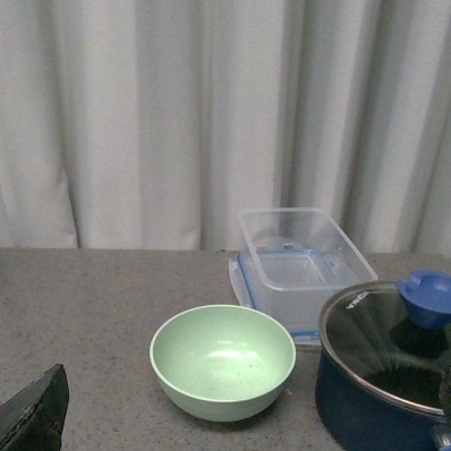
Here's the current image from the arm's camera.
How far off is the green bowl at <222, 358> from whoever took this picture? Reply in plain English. It's about 47.8 centimeters away.
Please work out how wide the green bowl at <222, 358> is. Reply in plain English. Around 13.1 centimeters across.
